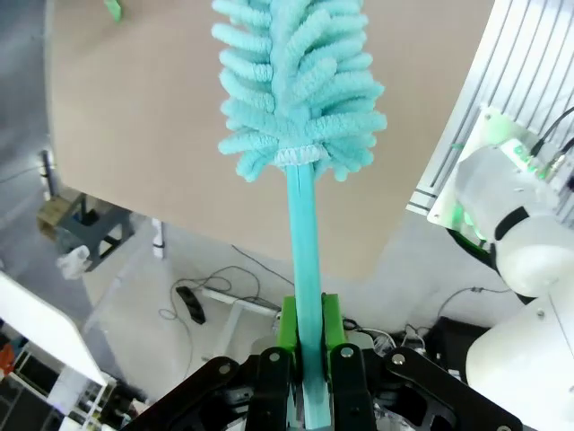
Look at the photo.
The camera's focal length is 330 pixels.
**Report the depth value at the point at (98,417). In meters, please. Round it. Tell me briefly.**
Estimated at 3.6 m.

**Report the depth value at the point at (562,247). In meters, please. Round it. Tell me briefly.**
Estimated at 0.3 m.

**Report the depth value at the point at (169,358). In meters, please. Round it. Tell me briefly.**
Estimated at 2.8 m.

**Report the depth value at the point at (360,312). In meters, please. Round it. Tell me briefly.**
Estimated at 1.8 m.

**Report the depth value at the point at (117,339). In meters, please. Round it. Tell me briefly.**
Estimated at 2.9 m.

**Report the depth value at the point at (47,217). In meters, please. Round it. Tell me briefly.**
Estimated at 1.7 m.

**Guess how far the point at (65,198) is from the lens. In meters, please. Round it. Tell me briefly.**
Around 1.9 m.

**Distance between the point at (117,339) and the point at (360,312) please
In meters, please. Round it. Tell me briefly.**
Roughly 2.5 m.

